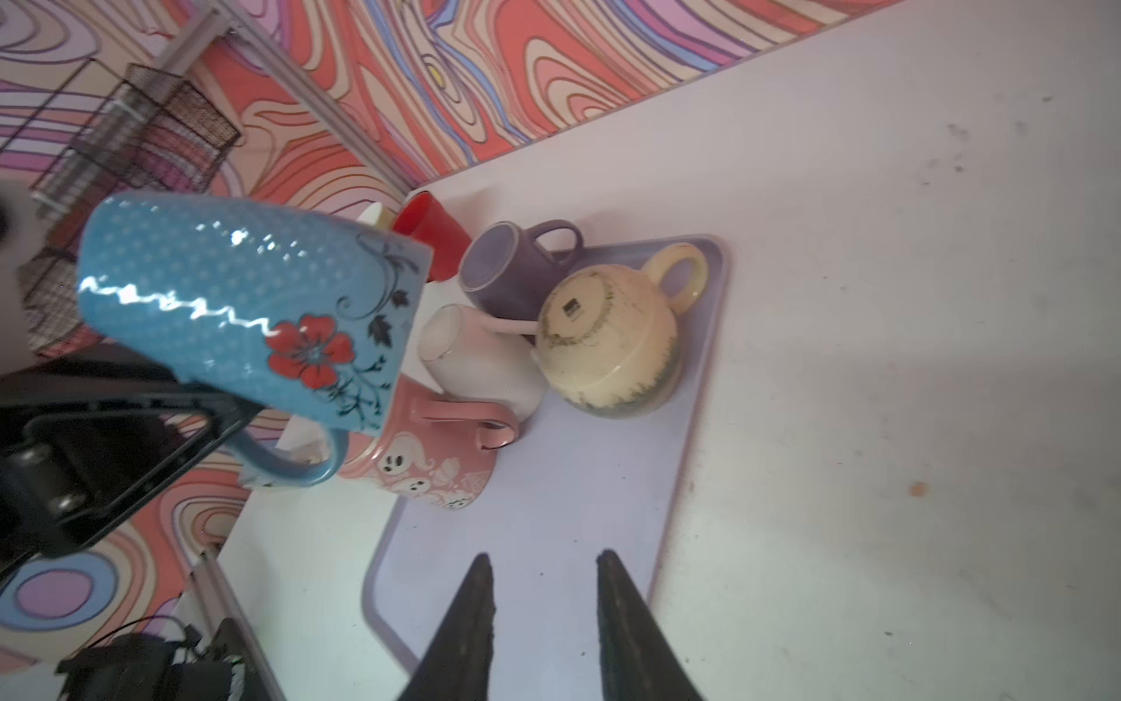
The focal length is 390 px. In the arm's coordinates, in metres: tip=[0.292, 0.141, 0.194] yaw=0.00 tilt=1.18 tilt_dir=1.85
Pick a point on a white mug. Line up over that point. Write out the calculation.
White mug: at (473, 351)
Where the gripper would land: (716, 614)
Error right in the image ≈ -0.121 m
Error up in the image ≈ 0.164 m
Image right, in the arm's axes = (cos(yaw), sin(yaw)) = (cos(0.00), sin(0.00)) = (1.000, 0.000)
Image up, in the arm's axes = (-sin(yaw), cos(yaw)) = (0.000, 1.000)
Move = error right * image right + error up * image up = -0.121 * (1.000, 0.000) + 0.164 * (0.000, 1.000) = (-0.121, 0.164) m
Goal = tip + move = (0.292, 0.141) + (-0.121, 0.164) = (0.171, 0.305) m
Distance to move = sqrt((-0.121)^2 + 0.164^2) = 0.204 m
Lined up before the move (within 0.02 m)? 0.204 >= 0.02, so no
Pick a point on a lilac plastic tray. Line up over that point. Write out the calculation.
Lilac plastic tray: at (578, 495)
Where the gripper would land: (716, 614)
Error right in the image ≈ -0.082 m
Error up in the image ≈ 0.075 m
Image right, in the arm's axes = (cos(yaw), sin(yaw)) = (cos(0.00), sin(0.00)) = (1.000, 0.000)
Image up, in the arm's axes = (-sin(yaw), cos(yaw)) = (0.000, 1.000)
Move = error right * image right + error up * image up = -0.082 * (1.000, 0.000) + 0.075 * (0.000, 1.000) = (-0.082, 0.075) m
Goal = tip + move = (0.292, 0.141) + (-0.082, 0.075) = (0.210, 0.216) m
Distance to move = sqrt((-0.082)^2 + 0.075^2) = 0.111 m
Lined up before the move (within 0.02 m)? 0.111 >= 0.02, so no
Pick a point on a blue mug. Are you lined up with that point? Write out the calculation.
Blue mug: at (270, 298)
Where the gripper would land: (716, 614)
Error right in the image ≈ -0.070 m
Error up in the image ≈ 0.078 m
Image right, in the arm's axes = (cos(yaw), sin(yaw)) = (cos(0.00), sin(0.00)) = (1.000, 0.000)
Image up, in the arm's axes = (-sin(yaw), cos(yaw)) = (0.000, 1.000)
Move = error right * image right + error up * image up = -0.070 * (1.000, 0.000) + 0.078 * (0.000, 1.000) = (-0.070, 0.078) m
Goal = tip + move = (0.292, 0.141) + (-0.070, 0.078) = (0.222, 0.219) m
Distance to move = sqrt((-0.070)^2 + 0.078^2) = 0.105 m
Lined up (within 0.02 m)? 0.105 >= 0.02, so no
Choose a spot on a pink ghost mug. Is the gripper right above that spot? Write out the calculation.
Pink ghost mug: at (430, 458)
Where the gripper would land: (716, 614)
Error right in the image ≈ -0.172 m
Error up in the image ≈ 0.100 m
Image right, in the arm's axes = (cos(yaw), sin(yaw)) = (cos(0.00), sin(0.00)) = (1.000, 0.000)
Image up, in the arm's axes = (-sin(yaw), cos(yaw)) = (0.000, 1.000)
Move = error right * image right + error up * image up = -0.172 * (1.000, 0.000) + 0.100 * (0.000, 1.000) = (-0.172, 0.100) m
Goal = tip + move = (0.292, 0.141) + (-0.172, 0.100) = (0.120, 0.241) m
Distance to move = sqrt((-0.172)^2 + 0.100^2) = 0.199 m
Lined up (within 0.02 m)? 0.199 >= 0.02, so no
